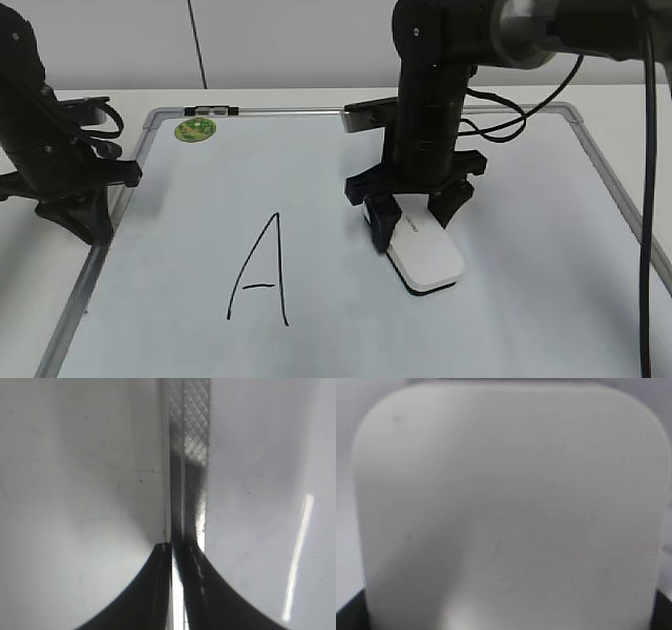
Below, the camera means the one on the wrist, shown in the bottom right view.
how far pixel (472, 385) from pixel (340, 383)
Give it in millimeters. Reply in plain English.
The Euclidean distance from pixel (472, 385) to pixel (340, 383) measures 46 millimeters.
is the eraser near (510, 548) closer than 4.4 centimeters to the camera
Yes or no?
no
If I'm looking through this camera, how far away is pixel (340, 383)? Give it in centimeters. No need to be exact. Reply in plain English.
The camera is separated from pixel (340, 383) by 12 centimeters.
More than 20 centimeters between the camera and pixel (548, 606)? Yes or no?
no
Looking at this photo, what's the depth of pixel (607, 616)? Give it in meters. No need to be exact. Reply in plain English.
From the viewpoint of this photo, pixel (607, 616) is 0.10 meters away.
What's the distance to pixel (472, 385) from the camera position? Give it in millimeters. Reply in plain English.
In camera coordinates, pixel (472, 385) has a depth of 87 millimeters.
